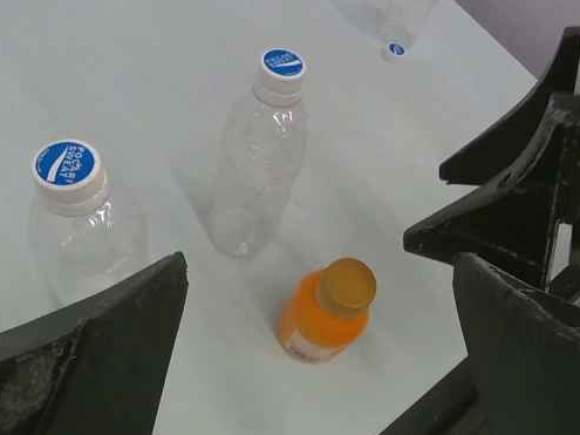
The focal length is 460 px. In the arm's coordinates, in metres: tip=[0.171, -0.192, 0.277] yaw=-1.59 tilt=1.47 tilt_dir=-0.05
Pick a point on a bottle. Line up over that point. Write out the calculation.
Bottle: pixel (326, 315)
Where the gripper would land: (232, 411)
Error right in the image ≈ 0.052 m
Error up in the image ≈ 0.050 m
Image right, in the arm's axes = (cos(yaw), sin(yaw)) = (cos(-1.59), sin(-1.59)) = (-0.019, -1.000)
Image up, in the arm's axes = (-sin(yaw), cos(yaw)) = (1.000, -0.019)
Move = error right × image right + error up × image up = 0.052 × (-0.019, -1.000) + 0.050 × (1.000, -0.019) = (0.049, -0.053) m
Target = tip + move = (0.171, -0.192) + (0.049, -0.053) = (0.220, -0.245) m
Length of the move = √(0.049² + (-0.053)²) = 0.072 m
Lined up to begin with (within 0.02 m)? 0.072 ≥ 0.02, so no
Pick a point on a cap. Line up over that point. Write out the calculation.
Cap: pixel (68, 170)
Where the gripper would land: (232, 411)
Error right in the image ≈ -0.103 m
Error up in the image ≈ 0.062 m
Image right, in the arm's axes = (cos(yaw), sin(yaw)) = (cos(-1.59), sin(-1.59)) = (-0.019, -1.000)
Image up, in the arm's axes = (-sin(yaw), cos(yaw)) = (1.000, -0.019)
Move = error right × image right + error up × image up = -0.103 × (-0.019, -1.000) + 0.062 × (1.000, -0.019) = (0.064, 0.102) m
Target = tip + move = (0.171, -0.192) + (0.064, 0.102) = (0.235, -0.090) m
Length of the move = √(0.064² + 0.102²) = 0.120 m
Lined up to begin with (within 0.02 m)? 0.120 ≥ 0.02, so no
